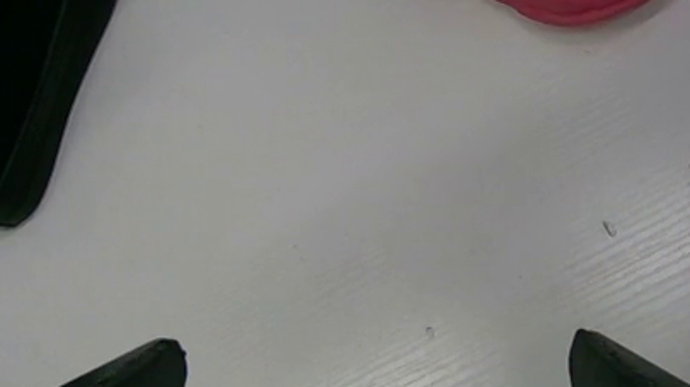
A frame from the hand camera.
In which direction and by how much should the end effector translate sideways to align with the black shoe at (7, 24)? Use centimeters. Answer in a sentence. The left-right offset of the black shoe at (7, 24) with respect to the end effector is 21 centimeters to the left.
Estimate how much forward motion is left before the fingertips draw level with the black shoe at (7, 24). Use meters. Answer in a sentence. The axial distance from the jaws to the black shoe at (7, 24) is 0.25 meters.
